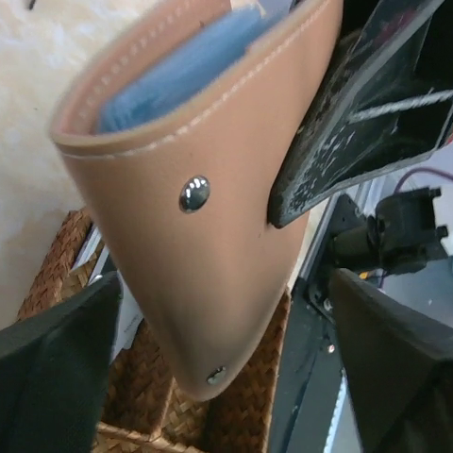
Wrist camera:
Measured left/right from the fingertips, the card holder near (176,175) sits 9 mm to the left.
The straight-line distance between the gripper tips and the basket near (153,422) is 162 mm.
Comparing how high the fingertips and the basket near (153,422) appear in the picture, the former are higher.
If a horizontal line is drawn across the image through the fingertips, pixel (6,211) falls above it.
